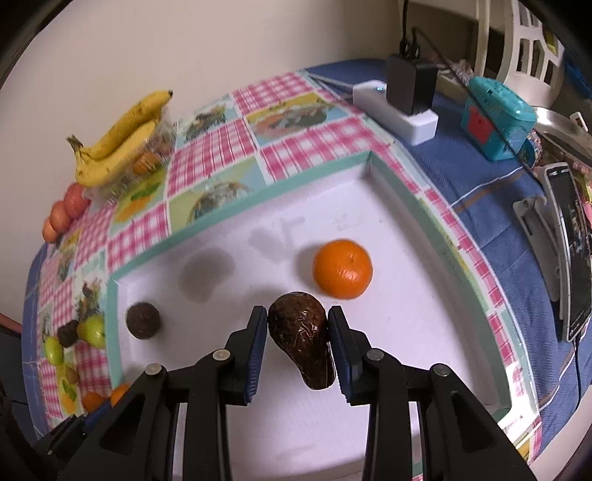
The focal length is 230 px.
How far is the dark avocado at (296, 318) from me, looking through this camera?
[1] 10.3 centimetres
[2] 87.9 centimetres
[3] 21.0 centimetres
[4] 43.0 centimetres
1

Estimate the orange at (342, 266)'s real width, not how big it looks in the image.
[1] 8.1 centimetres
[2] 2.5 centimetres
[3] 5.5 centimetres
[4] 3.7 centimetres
4

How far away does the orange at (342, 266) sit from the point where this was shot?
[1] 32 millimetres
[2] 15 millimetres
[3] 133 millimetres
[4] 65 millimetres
3

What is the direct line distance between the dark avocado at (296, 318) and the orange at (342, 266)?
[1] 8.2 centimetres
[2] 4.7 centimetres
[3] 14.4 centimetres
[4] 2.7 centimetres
2

